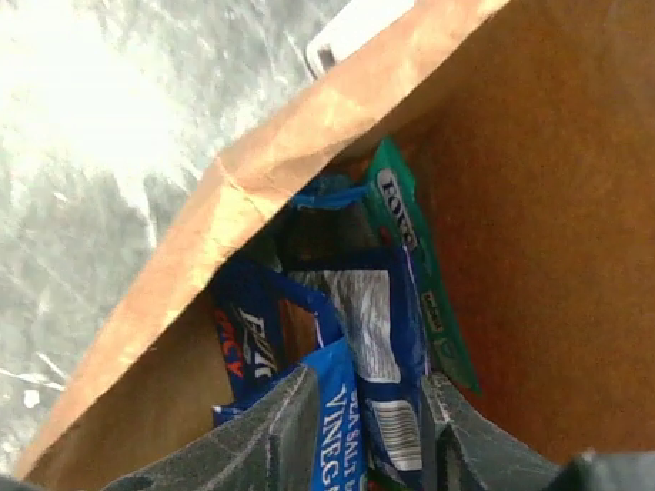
**Question:** Which direction, right or left, would a robot push the paper bag located at x=615, y=139 to get it to the blue packet located at x=263, y=303?
**Answer:** left

**Question:** Is 160 mm forward too short, in the sense that the gripper's fingertips would stop short of the blue packet located at x=263, y=303?
**Answer:** no

**Question:** Which vertical direction in the frame gets the blue packet located at x=263, y=303 over to the paper bag located at x=615, y=139?
**Answer:** up

